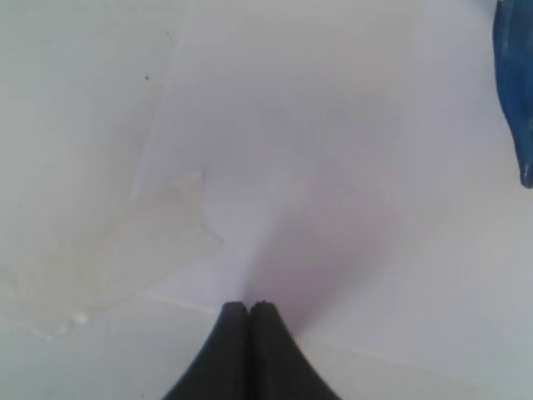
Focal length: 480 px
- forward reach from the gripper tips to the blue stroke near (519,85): 6 cm
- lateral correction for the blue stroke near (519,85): right
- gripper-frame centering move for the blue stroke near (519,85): right: 9 cm, up: 5 cm
